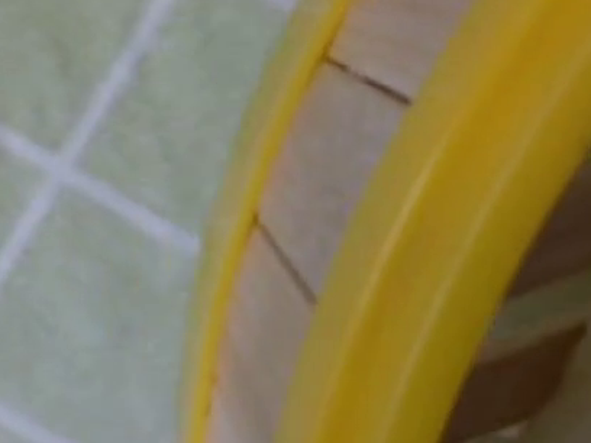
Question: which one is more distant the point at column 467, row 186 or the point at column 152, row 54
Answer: The point at column 152, row 54

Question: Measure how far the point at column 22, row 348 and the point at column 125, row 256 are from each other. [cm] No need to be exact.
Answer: 2 cm

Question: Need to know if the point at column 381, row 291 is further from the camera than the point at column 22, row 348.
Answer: No

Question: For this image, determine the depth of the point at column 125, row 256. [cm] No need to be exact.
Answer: 21 cm

